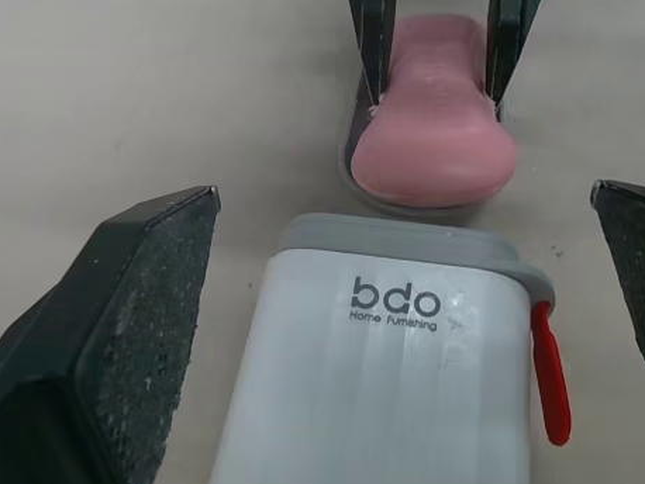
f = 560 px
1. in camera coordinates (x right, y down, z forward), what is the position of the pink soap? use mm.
15, -6, 156
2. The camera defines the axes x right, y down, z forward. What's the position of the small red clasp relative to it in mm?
37, 43, 124
